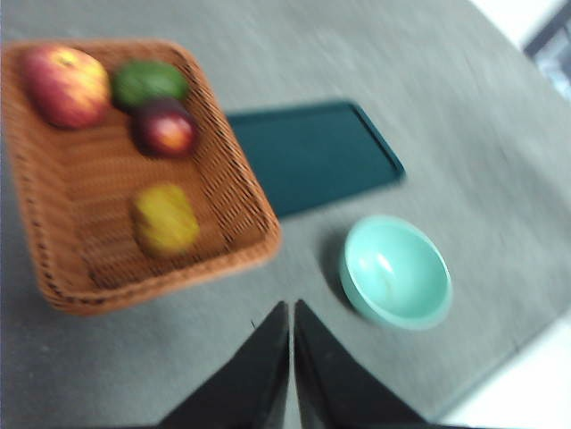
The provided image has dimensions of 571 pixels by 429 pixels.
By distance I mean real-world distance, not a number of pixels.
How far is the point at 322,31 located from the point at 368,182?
326 mm

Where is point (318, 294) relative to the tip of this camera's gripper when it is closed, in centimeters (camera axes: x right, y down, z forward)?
(2.7, 5.5, 31.0)

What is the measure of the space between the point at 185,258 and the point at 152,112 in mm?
150

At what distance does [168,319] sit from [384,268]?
0.823 ft

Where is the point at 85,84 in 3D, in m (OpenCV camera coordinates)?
(-0.195, -0.123, 0.384)

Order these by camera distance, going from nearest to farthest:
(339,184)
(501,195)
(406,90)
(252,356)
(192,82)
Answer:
(252,356) → (192,82) → (339,184) → (501,195) → (406,90)

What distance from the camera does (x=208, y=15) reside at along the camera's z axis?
623 mm

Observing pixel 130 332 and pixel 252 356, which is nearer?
pixel 252 356

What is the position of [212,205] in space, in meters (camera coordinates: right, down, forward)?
(-0.085, -0.011, 0.433)

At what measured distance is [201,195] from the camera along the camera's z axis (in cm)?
44.0

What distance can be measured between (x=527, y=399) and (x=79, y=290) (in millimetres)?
469

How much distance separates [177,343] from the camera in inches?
14.03

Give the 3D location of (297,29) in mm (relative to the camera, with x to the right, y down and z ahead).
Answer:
(9, -315, 689)

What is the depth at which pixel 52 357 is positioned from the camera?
319 mm

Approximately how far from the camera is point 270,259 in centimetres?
43.3

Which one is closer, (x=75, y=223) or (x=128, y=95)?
(x=75, y=223)

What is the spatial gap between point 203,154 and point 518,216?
18.91 inches

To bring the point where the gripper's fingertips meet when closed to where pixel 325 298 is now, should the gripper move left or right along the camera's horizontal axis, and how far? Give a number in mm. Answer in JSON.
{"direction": "right", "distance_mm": 34}

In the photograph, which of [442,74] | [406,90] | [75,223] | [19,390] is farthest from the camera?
[442,74]

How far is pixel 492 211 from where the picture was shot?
60.6 cm

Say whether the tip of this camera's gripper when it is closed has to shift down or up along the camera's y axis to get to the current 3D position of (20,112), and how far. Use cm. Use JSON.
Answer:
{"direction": "up", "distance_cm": 12.0}

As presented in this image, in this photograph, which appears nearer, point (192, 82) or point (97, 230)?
point (97, 230)

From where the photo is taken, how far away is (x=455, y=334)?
46.5cm

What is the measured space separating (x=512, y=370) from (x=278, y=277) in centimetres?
29.0

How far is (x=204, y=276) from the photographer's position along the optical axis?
0.331m

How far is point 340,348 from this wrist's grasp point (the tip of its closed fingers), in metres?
0.032

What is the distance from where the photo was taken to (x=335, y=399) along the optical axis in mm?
73
